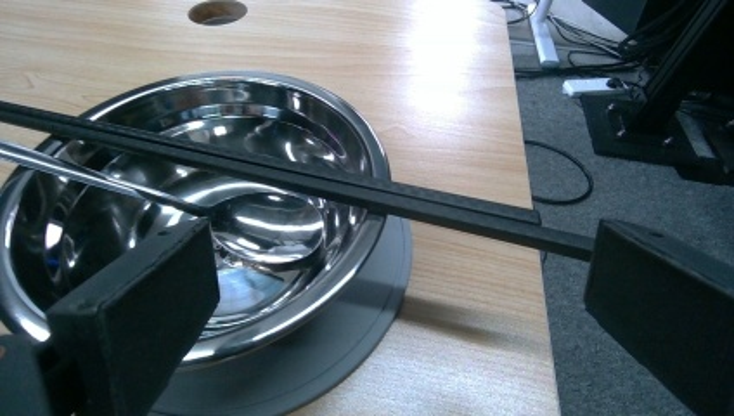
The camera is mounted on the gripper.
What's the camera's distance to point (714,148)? Point (714,148) sits 120.3 cm from the camera.
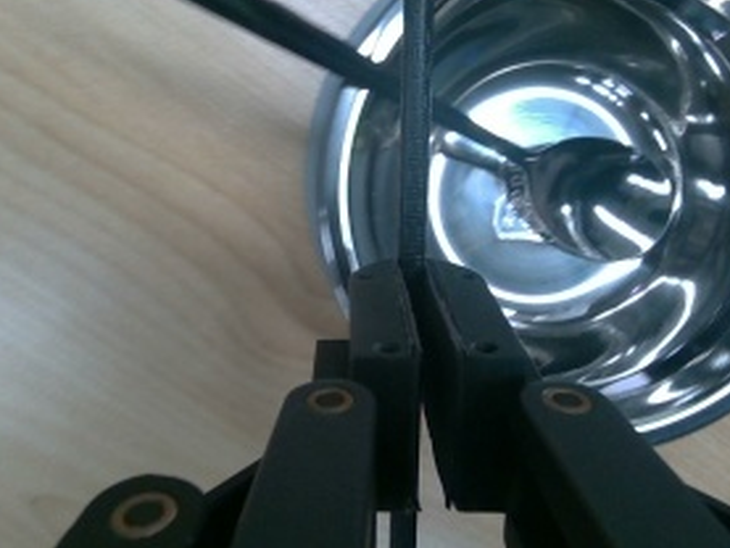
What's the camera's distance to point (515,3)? Point (515,3) sits 15.6 cm from the camera.
